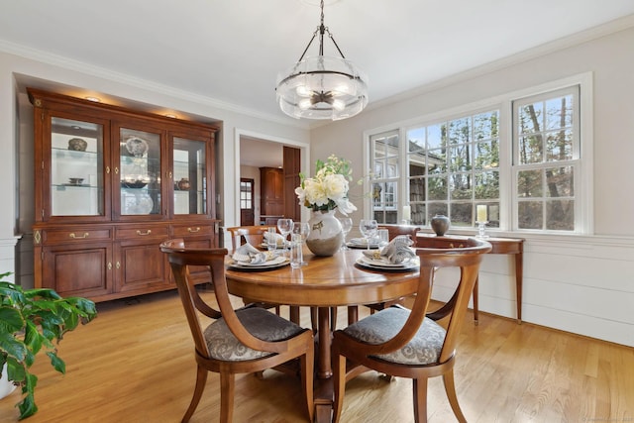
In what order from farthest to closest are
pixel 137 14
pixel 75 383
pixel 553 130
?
pixel 553 130, pixel 137 14, pixel 75 383

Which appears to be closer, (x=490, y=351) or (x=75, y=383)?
(x=75, y=383)

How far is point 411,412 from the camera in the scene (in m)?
1.54

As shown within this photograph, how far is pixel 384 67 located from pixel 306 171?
7.43 ft

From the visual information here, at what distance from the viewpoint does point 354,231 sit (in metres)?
4.27

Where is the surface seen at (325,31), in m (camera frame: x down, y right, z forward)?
(-1.35, 0.06, 2.23)

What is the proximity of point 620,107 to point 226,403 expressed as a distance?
334 cm

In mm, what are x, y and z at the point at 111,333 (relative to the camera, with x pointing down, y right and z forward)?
(1044, -1761, 2543)

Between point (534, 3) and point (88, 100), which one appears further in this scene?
point (88, 100)

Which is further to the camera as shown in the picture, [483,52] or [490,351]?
[483,52]

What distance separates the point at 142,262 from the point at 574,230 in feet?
13.8

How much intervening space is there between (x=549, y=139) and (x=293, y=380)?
2969 mm

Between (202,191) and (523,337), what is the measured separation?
3696 mm

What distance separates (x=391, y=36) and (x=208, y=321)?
3.05 m

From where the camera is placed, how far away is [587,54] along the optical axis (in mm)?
2445

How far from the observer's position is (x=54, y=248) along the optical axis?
2748 mm

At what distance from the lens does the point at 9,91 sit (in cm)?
255

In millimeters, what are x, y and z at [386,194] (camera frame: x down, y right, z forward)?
(-228, 945, 4016)

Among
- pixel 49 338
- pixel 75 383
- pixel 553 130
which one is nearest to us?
pixel 49 338

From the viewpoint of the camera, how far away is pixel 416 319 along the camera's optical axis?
115 cm

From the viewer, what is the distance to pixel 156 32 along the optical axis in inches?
94.0

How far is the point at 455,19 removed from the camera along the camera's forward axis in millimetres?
2238

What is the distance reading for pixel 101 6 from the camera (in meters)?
2.09
